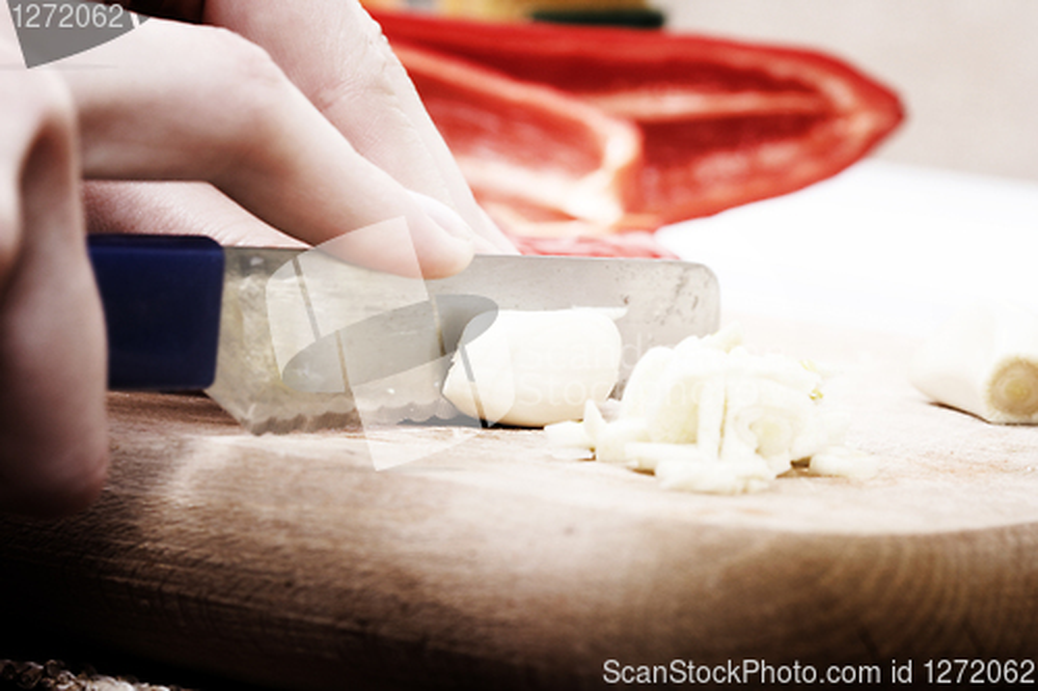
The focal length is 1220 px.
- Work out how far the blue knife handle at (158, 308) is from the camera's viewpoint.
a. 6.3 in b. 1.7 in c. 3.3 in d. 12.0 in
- a
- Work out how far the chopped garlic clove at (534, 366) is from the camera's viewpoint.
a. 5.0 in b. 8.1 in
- b
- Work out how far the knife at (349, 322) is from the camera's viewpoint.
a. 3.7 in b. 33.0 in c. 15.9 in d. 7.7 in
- d
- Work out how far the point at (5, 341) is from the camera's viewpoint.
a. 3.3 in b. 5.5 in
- b
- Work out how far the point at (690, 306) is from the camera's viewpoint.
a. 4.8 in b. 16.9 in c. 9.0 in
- c
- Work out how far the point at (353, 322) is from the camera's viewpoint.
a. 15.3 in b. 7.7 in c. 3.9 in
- b
